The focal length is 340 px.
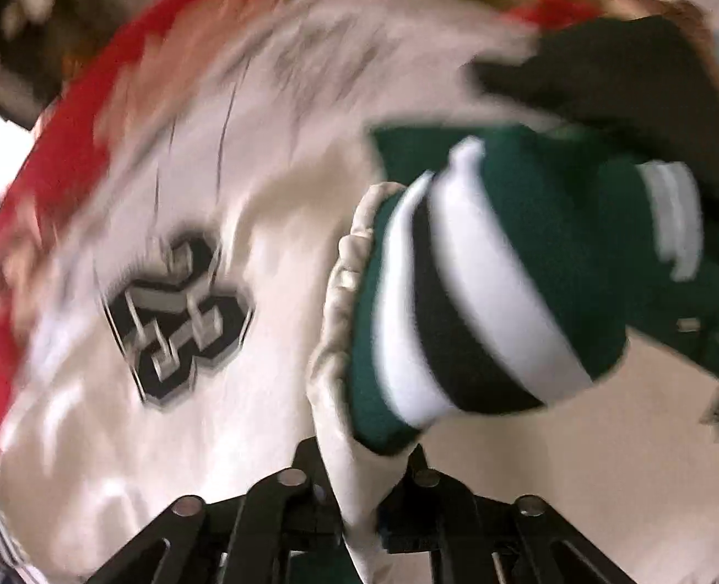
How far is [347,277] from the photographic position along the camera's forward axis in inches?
3.13

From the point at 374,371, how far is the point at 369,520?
0.038 m

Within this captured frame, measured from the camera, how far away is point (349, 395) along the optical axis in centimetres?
6.7

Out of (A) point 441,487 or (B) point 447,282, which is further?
(A) point 441,487

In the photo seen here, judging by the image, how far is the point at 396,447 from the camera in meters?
0.064

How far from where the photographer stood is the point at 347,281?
79mm

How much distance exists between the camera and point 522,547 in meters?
0.047

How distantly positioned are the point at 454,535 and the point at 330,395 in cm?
3.9

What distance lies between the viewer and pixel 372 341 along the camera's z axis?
0.060m

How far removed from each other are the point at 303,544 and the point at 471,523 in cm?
3.8

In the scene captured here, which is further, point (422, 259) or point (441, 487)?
point (441, 487)

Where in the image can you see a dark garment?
(626, 82)

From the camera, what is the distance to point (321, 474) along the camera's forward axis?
0.074 m

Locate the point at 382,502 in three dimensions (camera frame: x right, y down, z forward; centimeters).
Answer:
(0.6, 4.9, 6.8)

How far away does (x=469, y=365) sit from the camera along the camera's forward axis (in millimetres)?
45

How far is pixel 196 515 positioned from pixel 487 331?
0.222ft

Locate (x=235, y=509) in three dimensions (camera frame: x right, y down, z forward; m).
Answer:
(-0.028, 0.049, 0.062)
